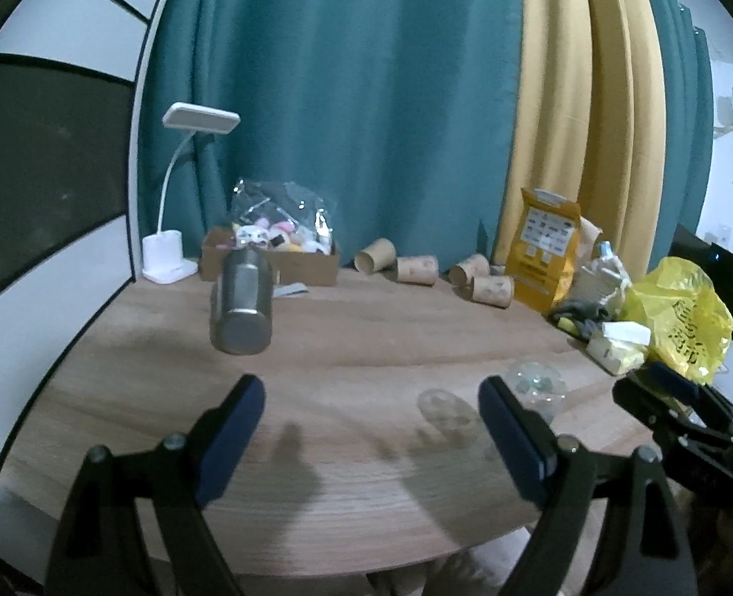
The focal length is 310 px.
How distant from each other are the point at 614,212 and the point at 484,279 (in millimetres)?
501

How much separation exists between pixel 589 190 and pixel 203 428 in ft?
3.32

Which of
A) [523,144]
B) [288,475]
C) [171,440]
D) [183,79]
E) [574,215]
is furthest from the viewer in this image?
[523,144]

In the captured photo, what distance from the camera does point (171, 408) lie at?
9.99 inches

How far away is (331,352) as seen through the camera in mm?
399

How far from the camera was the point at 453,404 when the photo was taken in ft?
1.11

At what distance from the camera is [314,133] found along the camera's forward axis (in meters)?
0.55

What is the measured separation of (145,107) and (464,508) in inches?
30.30

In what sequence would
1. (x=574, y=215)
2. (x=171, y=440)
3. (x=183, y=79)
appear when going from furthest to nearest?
(x=574, y=215)
(x=183, y=79)
(x=171, y=440)

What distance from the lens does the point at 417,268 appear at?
2.053ft

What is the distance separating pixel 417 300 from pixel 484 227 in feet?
1.05

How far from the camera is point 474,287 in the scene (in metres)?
0.60

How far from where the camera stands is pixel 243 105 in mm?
481

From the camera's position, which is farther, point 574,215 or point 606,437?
point 574,215

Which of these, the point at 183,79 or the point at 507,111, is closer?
the point at 183,79

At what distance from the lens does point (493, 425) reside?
3.74 inches

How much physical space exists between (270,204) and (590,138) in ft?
2.97

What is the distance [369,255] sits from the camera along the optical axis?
2.164 feet

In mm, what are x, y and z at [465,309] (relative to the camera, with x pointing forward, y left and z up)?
(584, -196, -22)

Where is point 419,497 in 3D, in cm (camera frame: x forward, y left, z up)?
(22.0, -4.6, -17.2)

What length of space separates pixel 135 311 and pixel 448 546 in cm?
51.0

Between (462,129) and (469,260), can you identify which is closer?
(462,129)

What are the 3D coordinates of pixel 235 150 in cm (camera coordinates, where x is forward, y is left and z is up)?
(52.7, 26.4, 29.9)
